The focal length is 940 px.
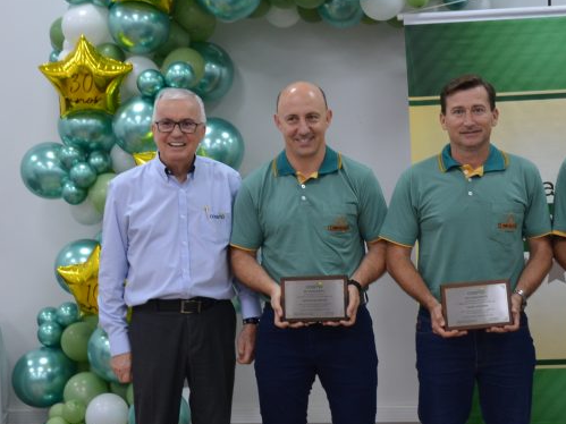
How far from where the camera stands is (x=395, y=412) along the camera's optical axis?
4873 mm

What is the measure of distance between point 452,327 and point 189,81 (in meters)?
2.01

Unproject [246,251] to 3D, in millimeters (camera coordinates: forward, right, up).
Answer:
(3210, -122, -134)

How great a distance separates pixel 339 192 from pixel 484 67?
4.94ft

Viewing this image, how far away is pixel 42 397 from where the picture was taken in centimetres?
462

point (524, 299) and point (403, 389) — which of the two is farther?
point (403, 389)

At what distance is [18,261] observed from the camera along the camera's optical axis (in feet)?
16.8

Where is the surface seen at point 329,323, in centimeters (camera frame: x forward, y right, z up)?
(300, 15, -36)

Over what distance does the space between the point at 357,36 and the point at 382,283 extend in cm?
129

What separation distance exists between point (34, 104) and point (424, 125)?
6.98 feet

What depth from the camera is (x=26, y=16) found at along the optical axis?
16.8 feet

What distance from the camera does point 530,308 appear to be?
14.1 feet

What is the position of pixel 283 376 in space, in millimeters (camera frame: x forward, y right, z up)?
(3129, 1, -551)

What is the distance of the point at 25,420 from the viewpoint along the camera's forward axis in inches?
200

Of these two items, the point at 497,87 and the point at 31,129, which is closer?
the point at 497,87

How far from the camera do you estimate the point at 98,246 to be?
4.41 meters

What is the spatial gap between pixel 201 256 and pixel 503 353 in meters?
1.05

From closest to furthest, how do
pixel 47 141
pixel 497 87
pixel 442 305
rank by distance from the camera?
pixel 442 305 < pixel 497 87 < pixel 47 141

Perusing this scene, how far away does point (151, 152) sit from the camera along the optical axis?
4.27m

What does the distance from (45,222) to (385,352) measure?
1.93m

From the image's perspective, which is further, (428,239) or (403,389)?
(403,389)

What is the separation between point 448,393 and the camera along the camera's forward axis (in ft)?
9.93

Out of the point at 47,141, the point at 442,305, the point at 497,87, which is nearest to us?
the point at 442,305
